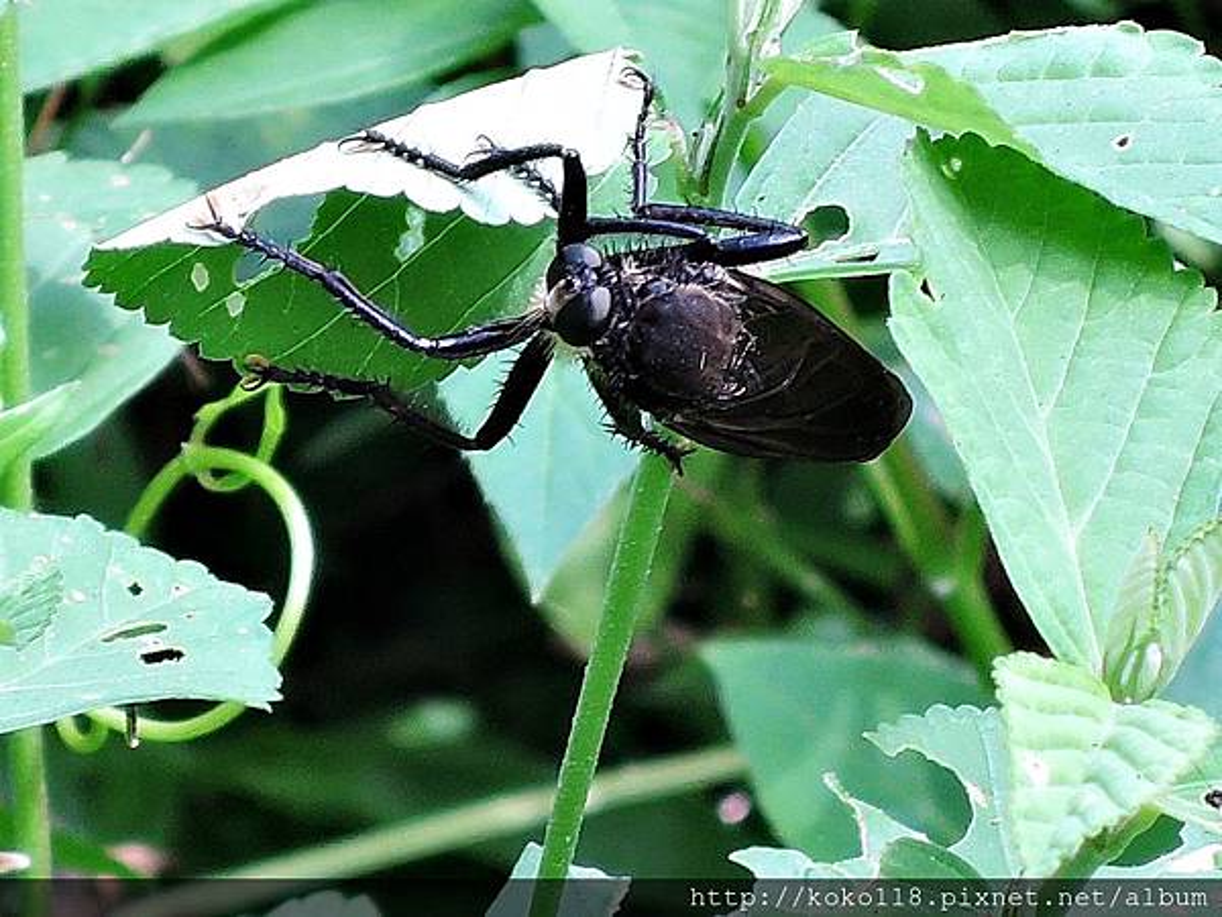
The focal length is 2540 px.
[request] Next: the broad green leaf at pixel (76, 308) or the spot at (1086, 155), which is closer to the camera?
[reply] spot at (1086, 155)
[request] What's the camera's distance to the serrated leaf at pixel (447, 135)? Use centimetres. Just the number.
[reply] 12.6
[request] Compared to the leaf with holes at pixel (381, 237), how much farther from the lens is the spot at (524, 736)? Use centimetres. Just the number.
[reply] 9.2
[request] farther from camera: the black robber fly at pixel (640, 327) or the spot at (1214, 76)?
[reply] black robber fly at pixel (640, 327)
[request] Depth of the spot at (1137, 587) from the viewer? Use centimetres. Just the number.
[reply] 11.4
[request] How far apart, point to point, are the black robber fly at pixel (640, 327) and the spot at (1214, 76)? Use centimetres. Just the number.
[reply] 4.0
